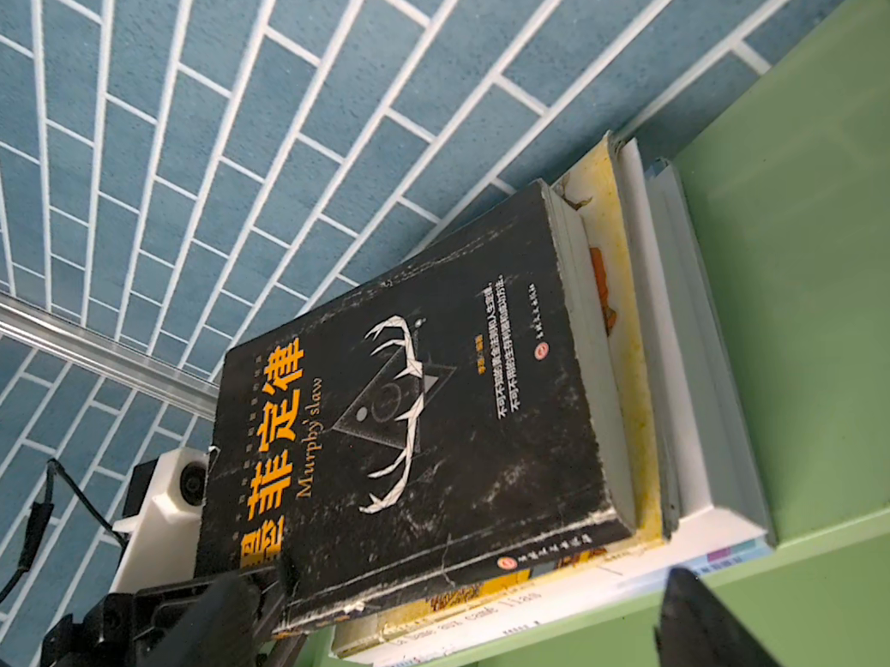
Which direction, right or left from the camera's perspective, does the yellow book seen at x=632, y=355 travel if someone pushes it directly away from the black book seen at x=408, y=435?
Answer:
right
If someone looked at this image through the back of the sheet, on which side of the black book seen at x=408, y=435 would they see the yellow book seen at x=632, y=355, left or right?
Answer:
left
